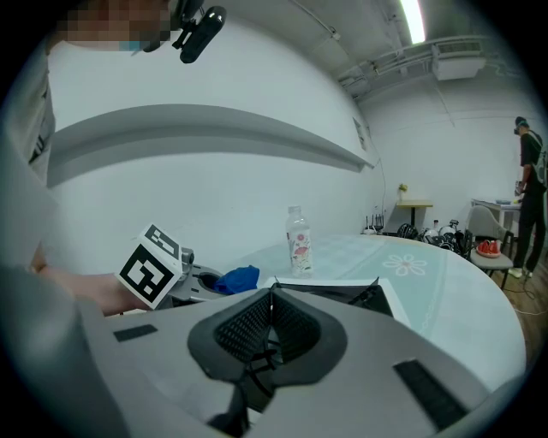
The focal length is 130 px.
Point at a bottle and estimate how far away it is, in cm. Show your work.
Pixel: (297, 228)
Opposite edges: (289, 242), (310, 240)
Apparent size = √((310 - 289)² + (242 - 240)²) = 21 px
Real size ≈ 6.4 cm
Depth = focal length · real size / apparent size = 130 · 6.4 / 21 = 39.6 cm
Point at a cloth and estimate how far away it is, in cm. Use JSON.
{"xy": [238, 281], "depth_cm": 18.9}
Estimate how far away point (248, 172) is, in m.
0.694
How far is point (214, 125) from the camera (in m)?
0.540
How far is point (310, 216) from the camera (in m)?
1.032
